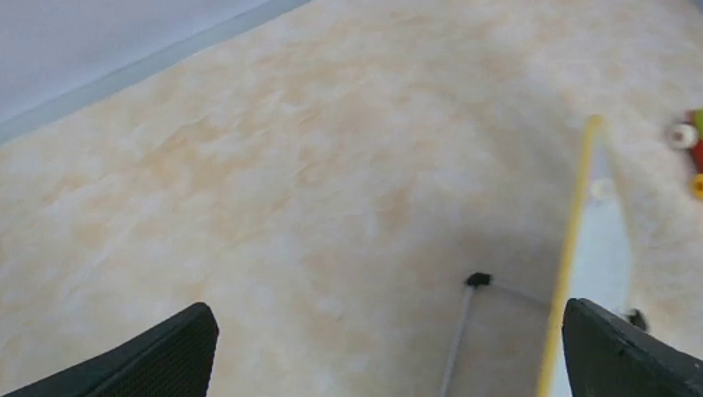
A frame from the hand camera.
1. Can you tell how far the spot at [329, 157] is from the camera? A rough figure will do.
That's 23 in.
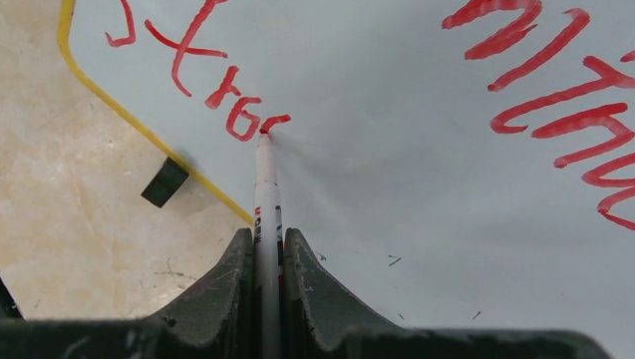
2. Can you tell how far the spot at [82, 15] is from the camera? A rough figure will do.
That's 7 in.
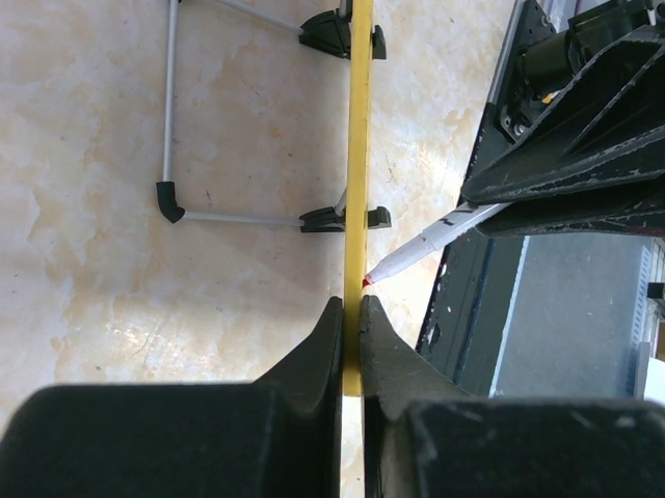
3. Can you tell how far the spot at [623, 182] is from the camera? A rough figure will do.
That's 5 in.
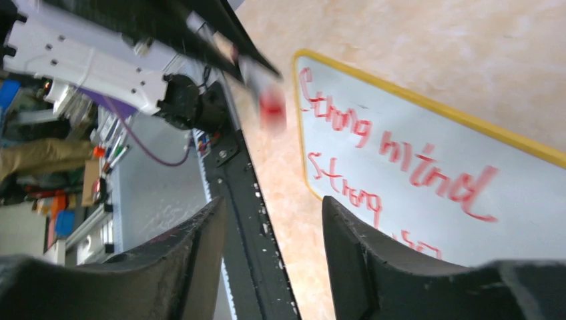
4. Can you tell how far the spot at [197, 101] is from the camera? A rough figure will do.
That's 21 in.
